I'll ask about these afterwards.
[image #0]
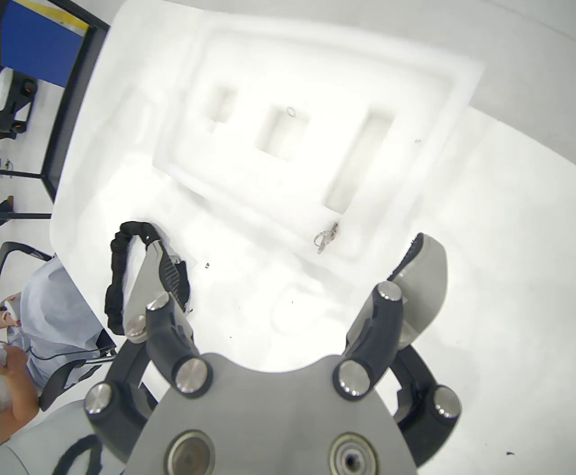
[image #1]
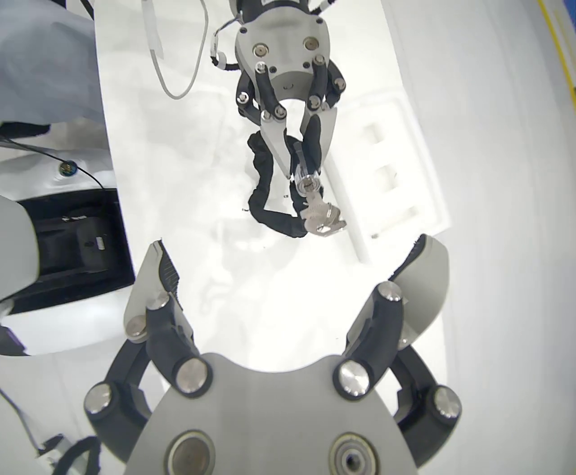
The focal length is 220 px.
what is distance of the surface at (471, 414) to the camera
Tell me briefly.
The depth is 46.4 in.

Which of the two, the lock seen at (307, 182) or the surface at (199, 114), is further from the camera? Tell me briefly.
I think the surface at (199, 114).

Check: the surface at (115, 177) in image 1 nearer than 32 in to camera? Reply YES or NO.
YES

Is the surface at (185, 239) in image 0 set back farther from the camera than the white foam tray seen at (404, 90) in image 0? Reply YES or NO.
YES

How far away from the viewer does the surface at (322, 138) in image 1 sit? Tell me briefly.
Roughly 6.7 in.

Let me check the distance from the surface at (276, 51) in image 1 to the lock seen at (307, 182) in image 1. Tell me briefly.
Roughly 4.1 in.

